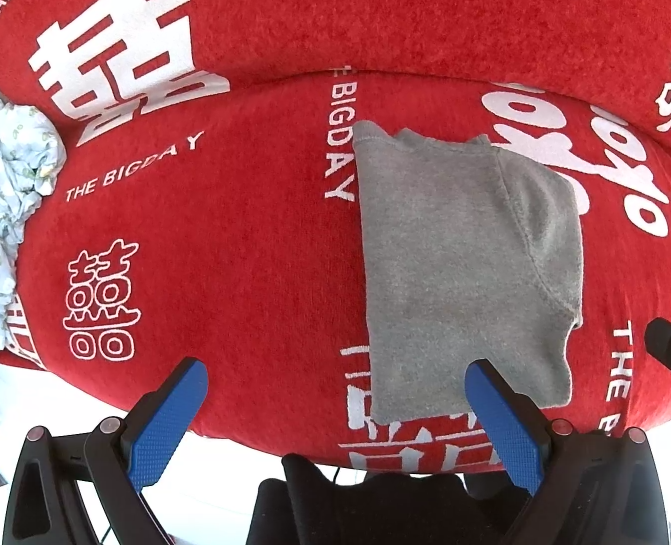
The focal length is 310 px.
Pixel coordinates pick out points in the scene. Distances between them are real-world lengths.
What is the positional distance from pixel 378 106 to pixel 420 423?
37.6cm

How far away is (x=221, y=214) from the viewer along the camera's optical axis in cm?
35.6

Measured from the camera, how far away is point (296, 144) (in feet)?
1.17

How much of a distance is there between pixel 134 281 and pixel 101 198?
16.7cm

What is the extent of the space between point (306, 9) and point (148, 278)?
14.79 inches

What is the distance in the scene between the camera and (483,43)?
259 mm

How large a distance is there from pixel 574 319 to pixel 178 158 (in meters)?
0.51

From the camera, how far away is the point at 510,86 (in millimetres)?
340

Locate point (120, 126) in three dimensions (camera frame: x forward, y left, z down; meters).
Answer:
(0.402, 0.378, -0.254)

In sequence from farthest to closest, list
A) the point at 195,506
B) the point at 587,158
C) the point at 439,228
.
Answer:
the point at 195,506 → the point at 587,158 → the point at 439,228

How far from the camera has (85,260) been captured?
361mm

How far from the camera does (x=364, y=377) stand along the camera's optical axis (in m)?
0.30

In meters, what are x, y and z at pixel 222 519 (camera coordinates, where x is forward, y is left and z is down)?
(0.929, 0.472, 1.038)

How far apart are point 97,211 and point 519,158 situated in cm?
57.8

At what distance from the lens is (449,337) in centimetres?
24.4

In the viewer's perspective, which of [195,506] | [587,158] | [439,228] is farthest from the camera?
[195,506]

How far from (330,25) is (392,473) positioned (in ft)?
1.73

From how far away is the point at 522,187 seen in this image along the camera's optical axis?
257mm

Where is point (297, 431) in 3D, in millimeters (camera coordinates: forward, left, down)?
(320, 43, 181)

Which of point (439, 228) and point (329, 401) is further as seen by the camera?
point (329, 401)

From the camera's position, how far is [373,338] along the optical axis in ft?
0.85

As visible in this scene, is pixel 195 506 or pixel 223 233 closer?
pixel 223 233
